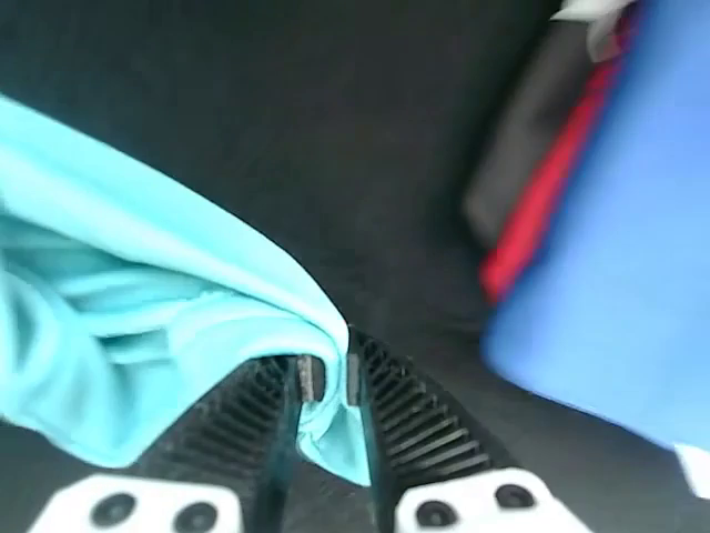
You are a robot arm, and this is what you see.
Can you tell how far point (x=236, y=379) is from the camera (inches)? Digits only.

4.2

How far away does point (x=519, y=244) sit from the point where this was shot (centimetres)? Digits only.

18.4

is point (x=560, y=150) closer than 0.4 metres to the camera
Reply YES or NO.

YES

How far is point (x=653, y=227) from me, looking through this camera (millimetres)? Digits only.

165

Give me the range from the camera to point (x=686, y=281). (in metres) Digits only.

0.169

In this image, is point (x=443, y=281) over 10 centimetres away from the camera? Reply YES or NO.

YES

